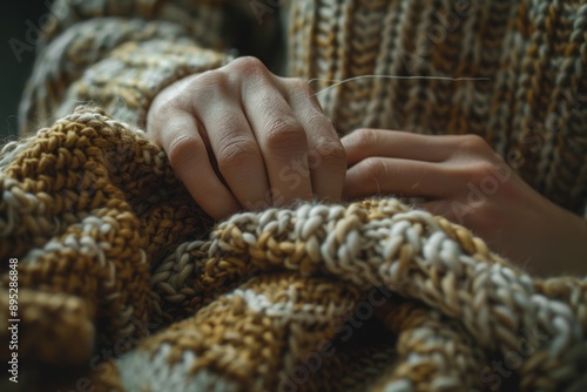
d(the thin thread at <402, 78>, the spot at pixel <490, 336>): 185 mm.
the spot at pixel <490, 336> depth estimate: 294 mm.
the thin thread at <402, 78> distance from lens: 445 mm.
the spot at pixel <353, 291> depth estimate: 318 mm.
